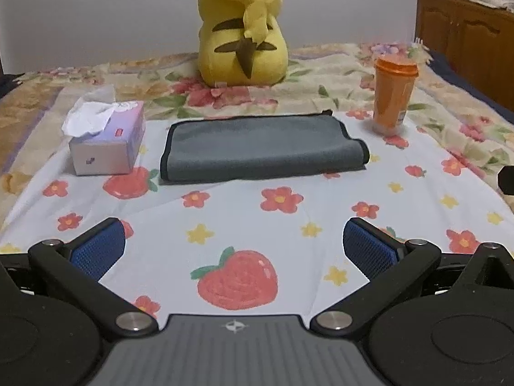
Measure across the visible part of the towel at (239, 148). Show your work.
Actual size ≈ 29.9 cm
Opposite edges: (162, 154), (361, 140)
Size in pixels = √((361 − 162)² + (154 − 140)²) = 199 px
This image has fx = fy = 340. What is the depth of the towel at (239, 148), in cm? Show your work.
Depth = focal length × actual size / size in pixels = 340 × 29.9 / 199 = 51.1 cm
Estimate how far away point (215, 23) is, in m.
0.832
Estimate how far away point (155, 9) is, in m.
1.682
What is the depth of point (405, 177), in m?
0.458
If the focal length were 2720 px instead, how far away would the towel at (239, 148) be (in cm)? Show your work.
Depth = focal length × actual size / size in pixels = 2720 × 29.9 / 199 = 408.7 cm
